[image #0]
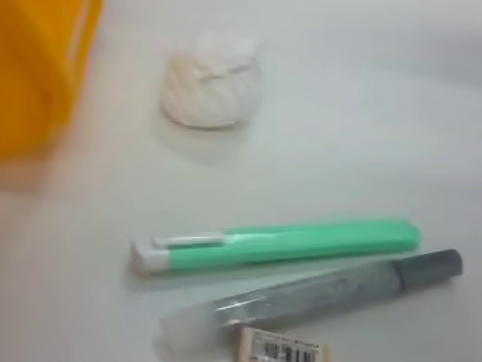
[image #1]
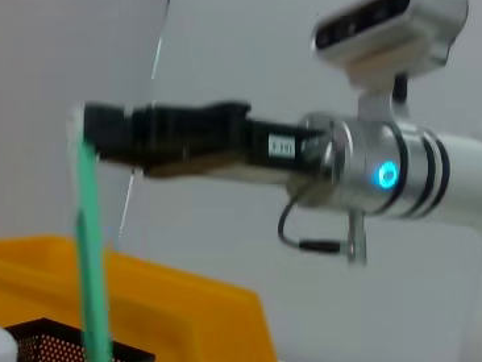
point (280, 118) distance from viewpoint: 92.6 cm.
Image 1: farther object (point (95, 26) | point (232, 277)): Point (232, 277).
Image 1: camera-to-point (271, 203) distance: 92.6 cm.
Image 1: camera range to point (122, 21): 86.0 cm.
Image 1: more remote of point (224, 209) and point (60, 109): Point (224, 209).
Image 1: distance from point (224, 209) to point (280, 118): 12.4 cm.
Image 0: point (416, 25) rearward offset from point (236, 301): 23.6 cm.
